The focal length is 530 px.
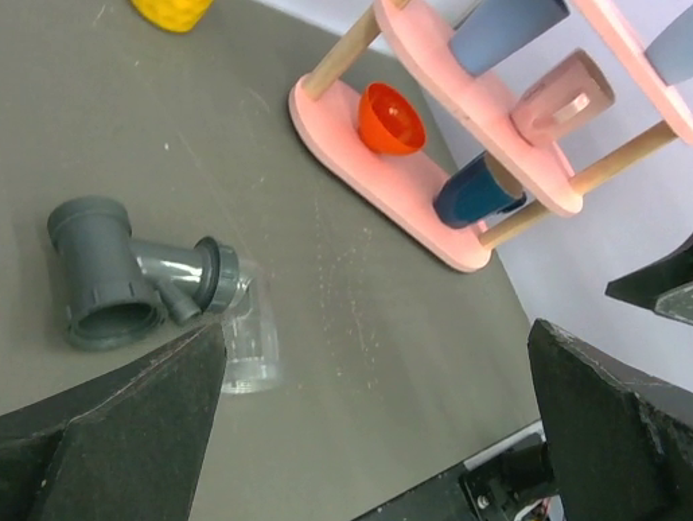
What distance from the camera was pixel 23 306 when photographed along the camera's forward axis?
1.286 feet

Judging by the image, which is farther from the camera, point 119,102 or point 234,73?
point 234,73

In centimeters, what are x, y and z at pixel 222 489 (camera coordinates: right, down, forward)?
(-9.9, 18.3, 42.0)

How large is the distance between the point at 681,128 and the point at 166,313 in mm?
570

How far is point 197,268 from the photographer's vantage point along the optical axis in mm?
436

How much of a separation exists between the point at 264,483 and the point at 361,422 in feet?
0.44

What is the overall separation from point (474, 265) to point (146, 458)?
0.74 meters

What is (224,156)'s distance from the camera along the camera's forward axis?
23.58 inches

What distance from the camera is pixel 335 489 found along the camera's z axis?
48.6 centimetres

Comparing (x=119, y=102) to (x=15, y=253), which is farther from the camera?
(x=119, y=102)

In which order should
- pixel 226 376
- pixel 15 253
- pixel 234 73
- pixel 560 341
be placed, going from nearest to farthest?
1. pixel 560 341
2. pixel 15 253
3. pixel 226 376
4. pixel 234 73

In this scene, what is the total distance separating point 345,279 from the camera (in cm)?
63.3

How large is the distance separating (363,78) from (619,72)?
41.6 cm

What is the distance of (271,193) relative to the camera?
620 mm

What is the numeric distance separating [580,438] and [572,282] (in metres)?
0.85

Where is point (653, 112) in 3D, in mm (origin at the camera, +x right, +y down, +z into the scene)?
(477, -230, 792)

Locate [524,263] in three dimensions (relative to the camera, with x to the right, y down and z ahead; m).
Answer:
(0.324, 0.005, 0.944)

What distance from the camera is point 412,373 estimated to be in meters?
0.63

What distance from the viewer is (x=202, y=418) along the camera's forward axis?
0.437 ft

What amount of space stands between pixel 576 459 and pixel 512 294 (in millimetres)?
812

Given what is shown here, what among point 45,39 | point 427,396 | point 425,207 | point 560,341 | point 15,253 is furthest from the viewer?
point 425,207

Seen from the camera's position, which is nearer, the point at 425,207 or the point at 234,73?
the point at 234,73

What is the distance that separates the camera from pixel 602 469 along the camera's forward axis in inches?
3.89
